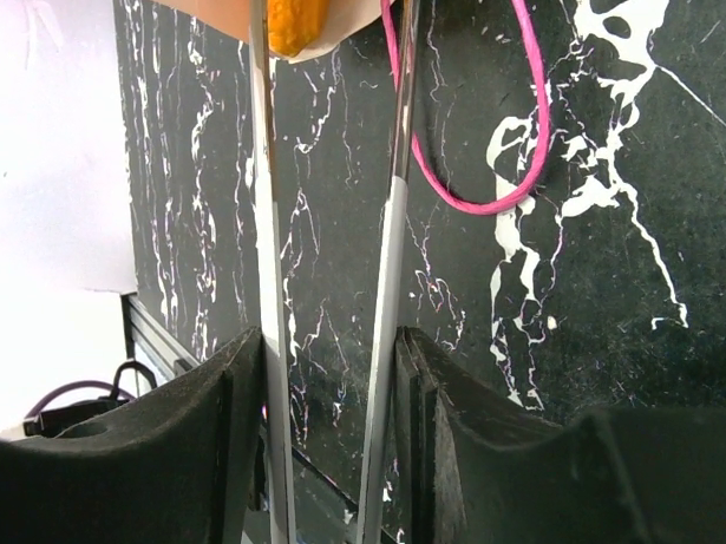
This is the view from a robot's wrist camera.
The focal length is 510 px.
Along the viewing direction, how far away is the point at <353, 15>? Close to 214 mm.
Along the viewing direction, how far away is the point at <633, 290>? Close to 155 mm.
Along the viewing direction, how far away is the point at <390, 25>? Close to 216 mm.
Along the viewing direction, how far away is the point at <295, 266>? Close to 320 mm.
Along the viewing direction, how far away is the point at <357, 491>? Close to 296 mm.
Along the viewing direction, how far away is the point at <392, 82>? Close to 230 mm.
